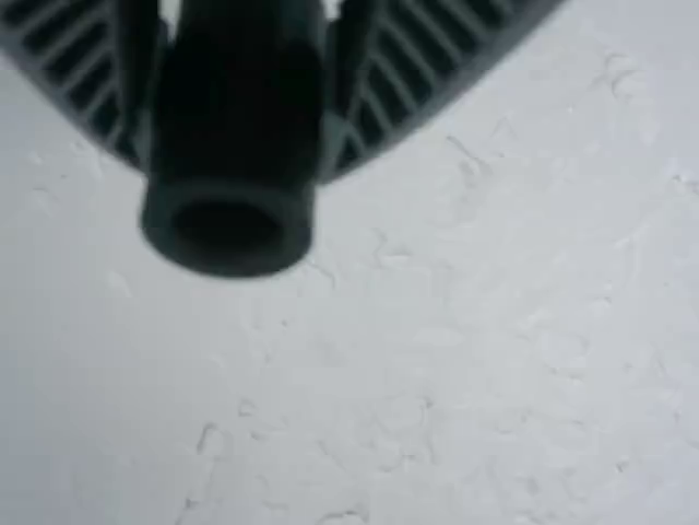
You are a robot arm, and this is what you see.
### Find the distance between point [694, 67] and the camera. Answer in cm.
18.4 cm

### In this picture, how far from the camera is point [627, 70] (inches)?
7.5 in

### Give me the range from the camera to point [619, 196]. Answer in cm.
19.1 cm

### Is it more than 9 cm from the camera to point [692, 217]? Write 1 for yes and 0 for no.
1

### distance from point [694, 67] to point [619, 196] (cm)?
5.4 cm

